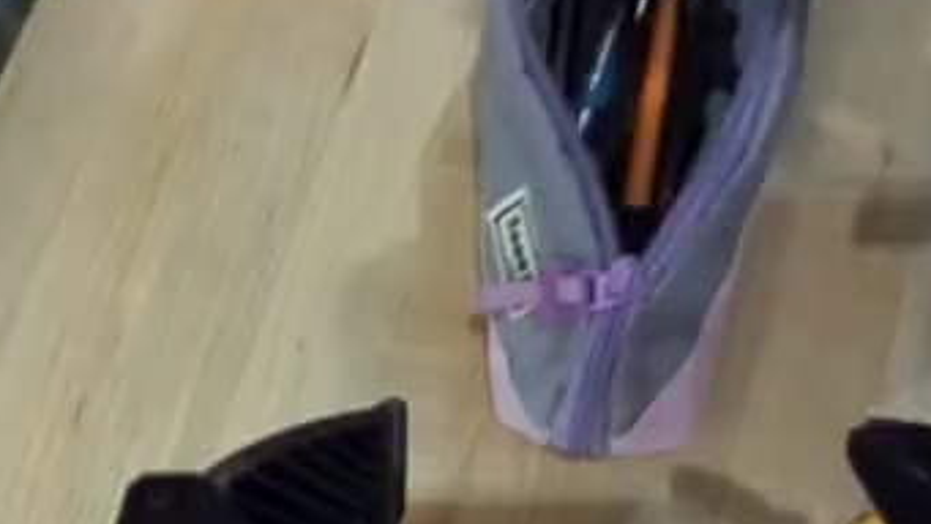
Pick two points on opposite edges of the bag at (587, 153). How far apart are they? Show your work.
Real size ≈ 9.3 cm
Edges: (478, 140), (763, 175)
Size in pixels = √((763 - 478)² + (175 - 140)²) = 287 px
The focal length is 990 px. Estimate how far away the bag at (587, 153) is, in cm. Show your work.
Depth = focal length · real size / size in pixels = 990 · 9.3 / 287 = 32.1 cm
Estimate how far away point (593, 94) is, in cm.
36.2
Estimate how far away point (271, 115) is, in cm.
40.0
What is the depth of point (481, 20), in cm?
40.6
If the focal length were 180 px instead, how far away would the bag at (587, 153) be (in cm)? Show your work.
Depth = focal length · real size / size in pixels = 180 · 9.3 / 287 = 5.8 cm
